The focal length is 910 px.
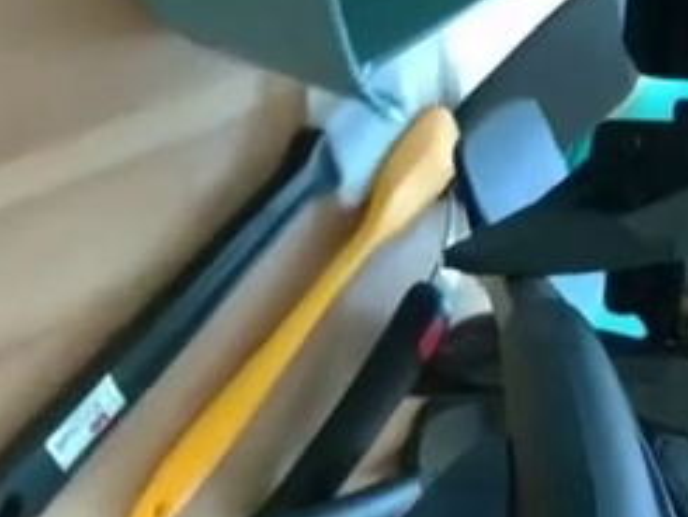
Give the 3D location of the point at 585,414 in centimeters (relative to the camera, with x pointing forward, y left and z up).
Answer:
(9.0, -2.5, -1.6)

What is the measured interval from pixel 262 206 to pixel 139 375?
6.8cm

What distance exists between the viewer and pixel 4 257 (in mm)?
242

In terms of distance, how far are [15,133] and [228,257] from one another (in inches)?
3.05

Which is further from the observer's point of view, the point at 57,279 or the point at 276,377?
the point at 276,377

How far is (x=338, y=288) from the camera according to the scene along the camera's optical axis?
13.58 inches

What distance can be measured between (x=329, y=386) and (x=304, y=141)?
0.326 feet

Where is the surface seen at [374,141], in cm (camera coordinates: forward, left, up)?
(35.0, -1.3, 4.4)

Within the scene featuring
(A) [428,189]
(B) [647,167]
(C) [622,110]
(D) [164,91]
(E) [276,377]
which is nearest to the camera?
(B) [647,167]

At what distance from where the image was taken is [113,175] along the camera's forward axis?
0.867 ft

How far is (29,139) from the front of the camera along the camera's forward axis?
242 millimetres

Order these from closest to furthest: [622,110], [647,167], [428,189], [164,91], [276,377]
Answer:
[647,167] → [164,91] → [276,377] → [428,189] → [622,110]

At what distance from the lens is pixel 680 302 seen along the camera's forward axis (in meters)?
0.212

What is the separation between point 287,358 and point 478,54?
17.0cm

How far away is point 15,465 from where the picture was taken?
24.7cm

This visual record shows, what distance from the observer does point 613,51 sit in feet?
1.396

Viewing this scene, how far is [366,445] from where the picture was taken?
1.156 ft

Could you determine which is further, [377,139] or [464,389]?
[464,389]

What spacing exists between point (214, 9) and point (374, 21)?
0.072 meters

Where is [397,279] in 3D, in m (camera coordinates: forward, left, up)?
(0.388, -0.024, -0.009)

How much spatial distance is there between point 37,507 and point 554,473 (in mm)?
207

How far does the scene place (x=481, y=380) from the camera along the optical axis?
392mm

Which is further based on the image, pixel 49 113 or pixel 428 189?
pixel 428 189
